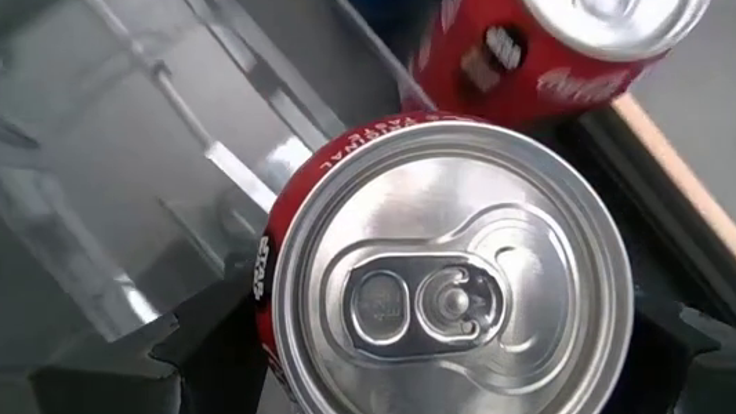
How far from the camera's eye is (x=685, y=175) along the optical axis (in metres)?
0.226

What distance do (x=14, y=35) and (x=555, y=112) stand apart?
0.800 feet

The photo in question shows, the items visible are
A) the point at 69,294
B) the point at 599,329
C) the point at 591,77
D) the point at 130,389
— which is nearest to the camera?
the point at 130,389

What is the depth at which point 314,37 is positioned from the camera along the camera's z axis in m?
0.219

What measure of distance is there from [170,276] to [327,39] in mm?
136

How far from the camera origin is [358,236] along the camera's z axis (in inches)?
2.98

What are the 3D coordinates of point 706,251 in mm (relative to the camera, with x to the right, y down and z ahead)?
(169, 22, 224)

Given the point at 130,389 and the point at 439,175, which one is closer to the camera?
the point at 130,389

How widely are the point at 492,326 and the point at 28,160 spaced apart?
0.227 metres

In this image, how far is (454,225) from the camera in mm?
77

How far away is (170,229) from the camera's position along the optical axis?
20.7cm

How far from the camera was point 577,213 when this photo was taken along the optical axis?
0.250ft

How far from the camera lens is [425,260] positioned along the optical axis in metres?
0.075

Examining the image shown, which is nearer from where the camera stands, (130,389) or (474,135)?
(130,389)

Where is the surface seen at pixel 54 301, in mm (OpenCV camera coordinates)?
(-143, 43, 202)

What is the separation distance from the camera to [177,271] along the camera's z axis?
0.205m

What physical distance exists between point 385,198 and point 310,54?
16.2 centimetres

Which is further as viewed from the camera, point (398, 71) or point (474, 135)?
point (398, 71)

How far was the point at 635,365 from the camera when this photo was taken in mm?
72

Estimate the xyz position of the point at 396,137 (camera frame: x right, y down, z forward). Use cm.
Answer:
(0.5, -1.2, 7.6)

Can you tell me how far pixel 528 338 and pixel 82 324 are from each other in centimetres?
20.4

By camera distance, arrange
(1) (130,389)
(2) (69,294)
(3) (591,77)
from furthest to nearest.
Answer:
(2) (69,294) → (3) (591,77) → (1) (130,389)

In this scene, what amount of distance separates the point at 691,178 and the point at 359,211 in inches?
8.91
